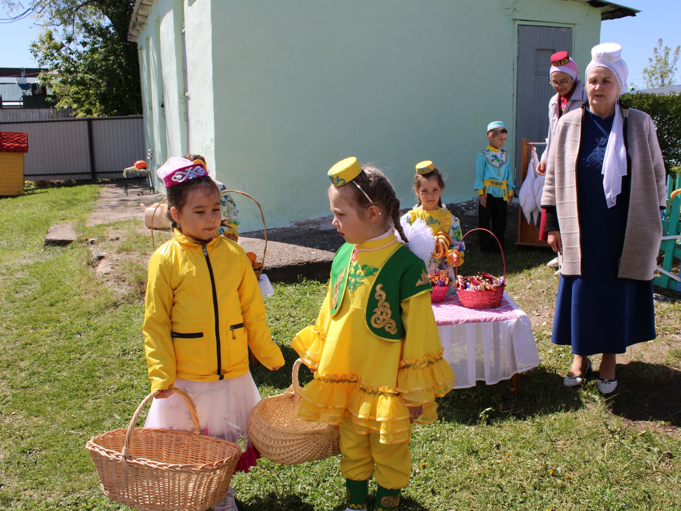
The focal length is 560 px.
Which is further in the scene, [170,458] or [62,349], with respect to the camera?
[62,349]

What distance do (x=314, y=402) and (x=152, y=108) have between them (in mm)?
14312

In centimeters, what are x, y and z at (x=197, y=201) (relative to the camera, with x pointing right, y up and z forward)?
(-69, 26, 274)

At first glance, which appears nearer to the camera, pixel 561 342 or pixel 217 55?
pixel 561 342

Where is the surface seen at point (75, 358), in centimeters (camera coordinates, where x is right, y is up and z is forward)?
(-228, -89, 489)

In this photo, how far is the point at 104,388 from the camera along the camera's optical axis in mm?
4331

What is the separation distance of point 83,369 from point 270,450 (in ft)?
9.05

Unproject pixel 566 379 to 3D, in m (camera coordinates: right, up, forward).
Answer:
(1.59, -0.88, 3.92)

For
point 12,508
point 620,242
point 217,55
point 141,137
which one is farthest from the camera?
point 141,137

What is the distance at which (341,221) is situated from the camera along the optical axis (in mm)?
2563

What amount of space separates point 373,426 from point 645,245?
7.13 feet

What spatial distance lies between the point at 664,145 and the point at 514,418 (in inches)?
408

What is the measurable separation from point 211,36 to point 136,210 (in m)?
5.30

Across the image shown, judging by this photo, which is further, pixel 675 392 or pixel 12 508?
pixel 675 392

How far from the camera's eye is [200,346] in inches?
108

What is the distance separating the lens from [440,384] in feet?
8.09

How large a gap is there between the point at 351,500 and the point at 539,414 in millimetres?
1574

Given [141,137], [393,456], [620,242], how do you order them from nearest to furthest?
[393,456], [620,242], [141,137]

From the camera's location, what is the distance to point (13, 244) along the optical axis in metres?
9.08

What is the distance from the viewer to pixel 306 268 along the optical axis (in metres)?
6.61

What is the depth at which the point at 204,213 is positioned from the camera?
8.99 feet

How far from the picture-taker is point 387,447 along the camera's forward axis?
8.30 ft

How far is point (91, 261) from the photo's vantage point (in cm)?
739
